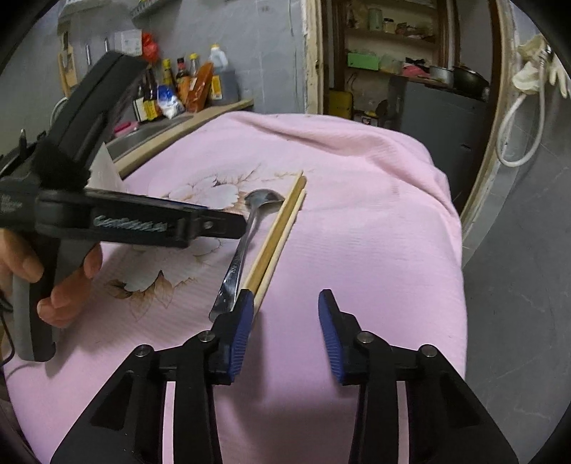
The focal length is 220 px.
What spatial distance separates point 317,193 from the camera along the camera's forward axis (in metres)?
0.227

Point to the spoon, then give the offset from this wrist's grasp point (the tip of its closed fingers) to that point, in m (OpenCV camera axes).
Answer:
(262, 198), offset (-0.022, -0.077, 0.091)

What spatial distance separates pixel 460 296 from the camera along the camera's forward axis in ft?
0.401

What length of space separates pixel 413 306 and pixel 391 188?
0.145m

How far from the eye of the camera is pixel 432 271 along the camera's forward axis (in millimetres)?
140

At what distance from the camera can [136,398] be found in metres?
0.043

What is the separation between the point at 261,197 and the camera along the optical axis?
8.79 inches

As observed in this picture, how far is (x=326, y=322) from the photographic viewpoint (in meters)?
0.104

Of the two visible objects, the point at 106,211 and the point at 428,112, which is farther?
the point at 428,112

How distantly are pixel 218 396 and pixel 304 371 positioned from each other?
5.2cm

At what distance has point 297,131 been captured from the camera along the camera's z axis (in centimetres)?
31.5

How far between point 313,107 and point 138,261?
2.441 ft

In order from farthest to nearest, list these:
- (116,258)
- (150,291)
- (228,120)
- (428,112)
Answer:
(428,112)
(228,120)
(116,258)
(150,291)

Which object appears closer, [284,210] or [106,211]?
[106,211]

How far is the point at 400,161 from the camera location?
23.2cm

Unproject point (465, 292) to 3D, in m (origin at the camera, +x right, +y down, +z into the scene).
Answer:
(0.832, 0.249, 0.722)

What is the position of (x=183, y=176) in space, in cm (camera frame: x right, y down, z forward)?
(-14.2, -8.8, 28.0)

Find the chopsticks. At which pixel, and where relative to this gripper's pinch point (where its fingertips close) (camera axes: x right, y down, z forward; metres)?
(282, 221), offset (-0.002, -0.051, 0.067)

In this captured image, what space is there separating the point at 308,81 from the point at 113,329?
0.805 metres
